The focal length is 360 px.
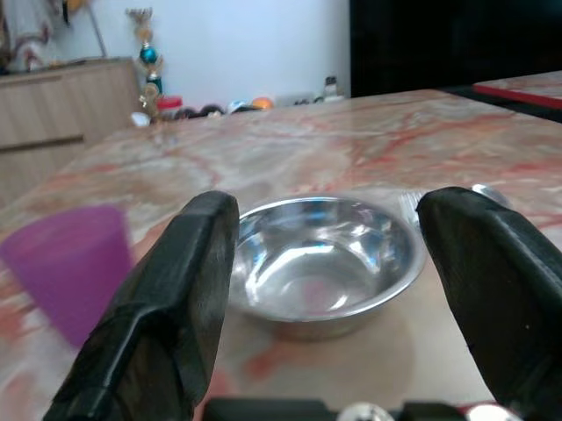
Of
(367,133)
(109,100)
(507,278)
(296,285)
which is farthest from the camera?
(109,100)

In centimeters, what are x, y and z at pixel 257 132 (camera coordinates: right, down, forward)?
(-4.7, -16.0, 74.2)

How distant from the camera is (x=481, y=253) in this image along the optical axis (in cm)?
7.2

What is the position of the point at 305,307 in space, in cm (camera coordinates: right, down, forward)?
(1.7, 6.8, 24.5)

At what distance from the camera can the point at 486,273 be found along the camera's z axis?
0.232 ft

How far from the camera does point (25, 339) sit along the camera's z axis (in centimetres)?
25.0

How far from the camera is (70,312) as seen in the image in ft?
0.671

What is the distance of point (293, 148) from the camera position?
0.603 metres

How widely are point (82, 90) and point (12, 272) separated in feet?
3.022

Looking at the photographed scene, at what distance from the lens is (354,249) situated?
10.91 inches

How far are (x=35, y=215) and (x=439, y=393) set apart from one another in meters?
0.498

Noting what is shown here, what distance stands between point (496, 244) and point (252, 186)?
40.7 centimetres

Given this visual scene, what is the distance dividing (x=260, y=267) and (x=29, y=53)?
1.256m

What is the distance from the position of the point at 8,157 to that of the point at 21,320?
35.00 inches

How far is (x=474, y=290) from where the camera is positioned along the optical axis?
76 mm

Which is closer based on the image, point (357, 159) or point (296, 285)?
point (296, 285)

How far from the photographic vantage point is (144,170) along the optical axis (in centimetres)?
58.5

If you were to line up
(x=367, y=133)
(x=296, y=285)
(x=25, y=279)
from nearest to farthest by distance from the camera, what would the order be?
(x=25, y=279) → (x=296, y=285) → (x=367, y=133)

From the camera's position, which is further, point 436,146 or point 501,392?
point 436,146

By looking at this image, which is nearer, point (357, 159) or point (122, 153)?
point (357, 159)

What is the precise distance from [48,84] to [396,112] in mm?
835

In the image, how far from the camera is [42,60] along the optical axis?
1.129m

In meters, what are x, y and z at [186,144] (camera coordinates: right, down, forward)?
(-0.190, -0.130, 0.718)
